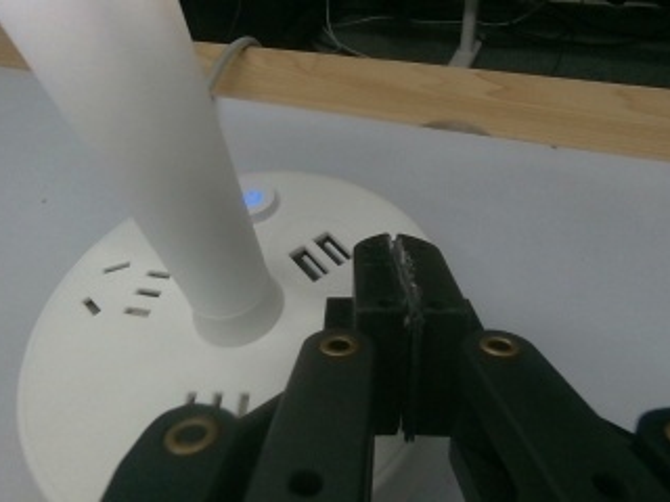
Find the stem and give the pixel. (139,147)
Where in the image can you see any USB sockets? (325,247)
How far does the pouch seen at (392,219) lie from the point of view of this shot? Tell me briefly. I don't see any pouch in this image.
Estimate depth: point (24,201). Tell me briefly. From the viewpoint of this photo, point (24,201) is 0.209 meters away.
